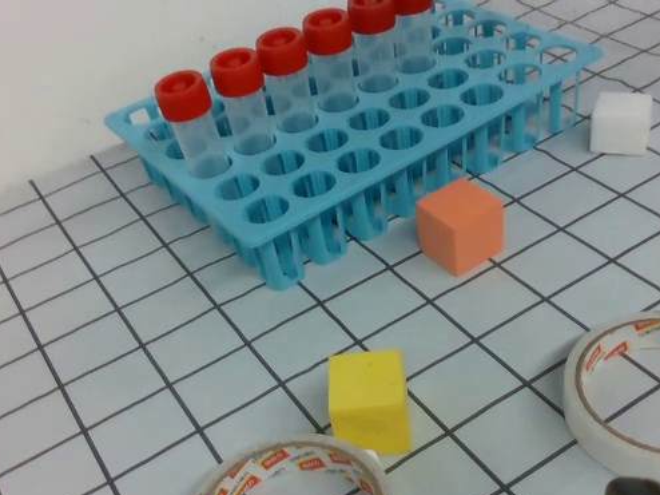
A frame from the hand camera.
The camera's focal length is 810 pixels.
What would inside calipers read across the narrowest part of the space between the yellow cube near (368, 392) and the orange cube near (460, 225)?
0.098 meters

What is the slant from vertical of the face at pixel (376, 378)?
89°

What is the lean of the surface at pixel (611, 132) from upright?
4°

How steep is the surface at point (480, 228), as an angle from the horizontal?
89°

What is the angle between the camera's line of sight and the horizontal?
36°

